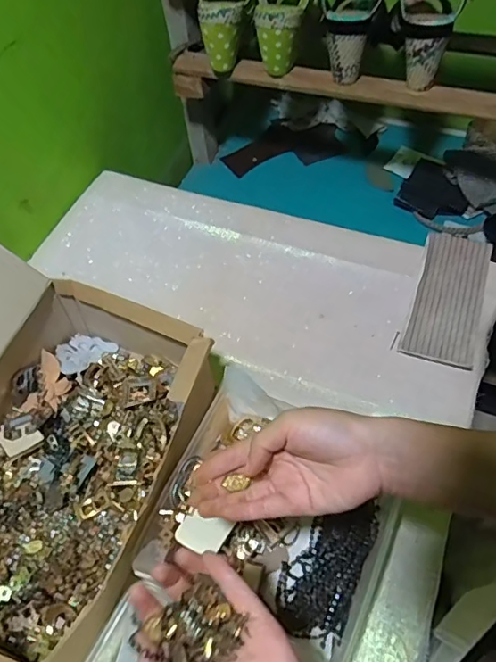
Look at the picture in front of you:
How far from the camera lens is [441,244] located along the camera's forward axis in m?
0.64

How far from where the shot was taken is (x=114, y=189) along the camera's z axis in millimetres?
772

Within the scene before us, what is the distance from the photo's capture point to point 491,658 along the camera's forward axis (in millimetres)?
331

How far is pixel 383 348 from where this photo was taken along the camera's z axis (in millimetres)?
613

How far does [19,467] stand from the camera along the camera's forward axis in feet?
1.75

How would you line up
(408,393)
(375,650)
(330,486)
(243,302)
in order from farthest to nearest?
1. (243,302)
2. (408,393)
3. (375,650)
4. (330,486)

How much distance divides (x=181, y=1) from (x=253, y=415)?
63.0cm

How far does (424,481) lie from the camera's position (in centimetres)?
33.6

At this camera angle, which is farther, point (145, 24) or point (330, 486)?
point (145, 24)

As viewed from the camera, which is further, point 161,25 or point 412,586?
point 161,25

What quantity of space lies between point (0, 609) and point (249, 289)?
0.43m

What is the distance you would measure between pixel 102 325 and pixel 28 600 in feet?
0.94

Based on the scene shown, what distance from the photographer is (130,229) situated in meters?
0.73

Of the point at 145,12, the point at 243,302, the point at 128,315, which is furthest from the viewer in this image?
the point at 145,12

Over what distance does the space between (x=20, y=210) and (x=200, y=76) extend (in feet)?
1.10

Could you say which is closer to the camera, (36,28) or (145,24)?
(36,28)

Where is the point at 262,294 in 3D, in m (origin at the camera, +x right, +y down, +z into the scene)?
(0.018, -0.047, 0.661)

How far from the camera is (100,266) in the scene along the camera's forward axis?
0.70 metres

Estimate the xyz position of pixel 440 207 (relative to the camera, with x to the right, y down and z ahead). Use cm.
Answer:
(32.2, -20.8, 86.7)

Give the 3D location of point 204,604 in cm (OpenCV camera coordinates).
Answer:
(-2.8, 17.0, 32.1)

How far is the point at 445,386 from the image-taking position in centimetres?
59.2

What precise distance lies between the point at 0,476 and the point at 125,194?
43.2 cm

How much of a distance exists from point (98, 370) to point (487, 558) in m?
0.46
